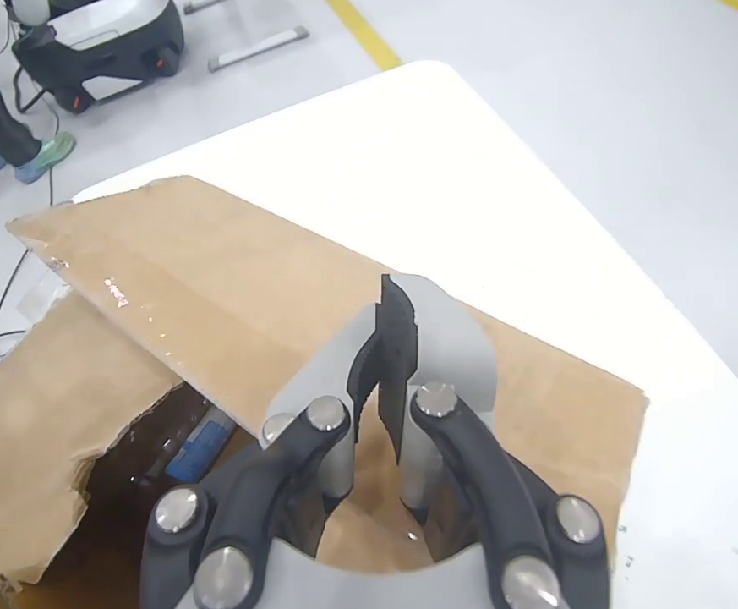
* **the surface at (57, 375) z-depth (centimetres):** 21.1
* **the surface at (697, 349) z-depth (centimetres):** 31.8
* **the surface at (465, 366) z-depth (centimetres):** 9.8
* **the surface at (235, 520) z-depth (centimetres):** 6.5
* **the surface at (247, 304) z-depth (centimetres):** 19.1
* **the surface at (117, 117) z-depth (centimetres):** 178.8
